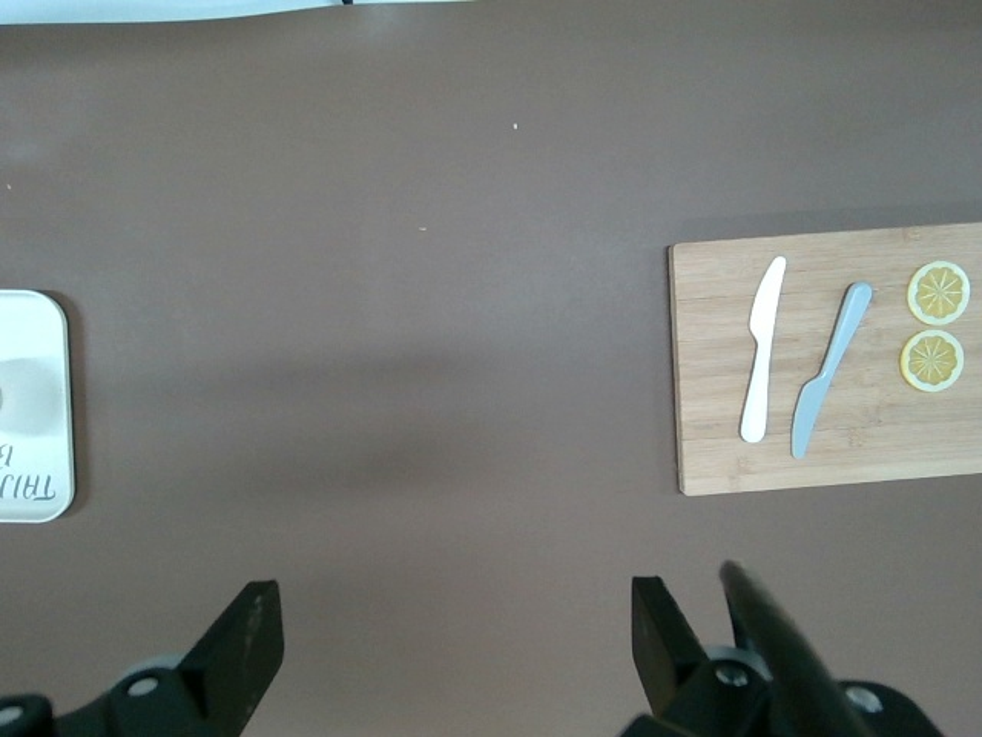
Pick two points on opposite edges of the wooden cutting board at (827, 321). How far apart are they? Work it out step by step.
True size: about 23.8 cm
Endpoints: (822, 233), (839, 483)
Size in pixels = sqrt((839 - 822)^2 + (483 - 233)^2) = 251 px
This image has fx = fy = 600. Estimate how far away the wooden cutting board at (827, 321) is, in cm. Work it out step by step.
Depth = focal length * true size / size in pixels = 600 * 23.8 / 251 = 56.9 cm
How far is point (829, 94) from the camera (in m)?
0.55
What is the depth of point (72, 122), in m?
0.54
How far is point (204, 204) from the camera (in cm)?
54.7
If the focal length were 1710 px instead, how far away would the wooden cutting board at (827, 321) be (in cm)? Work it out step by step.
Depth = focal length * true size / size in pixels = 1710 * 23.8 / 251 = 162.1 cm
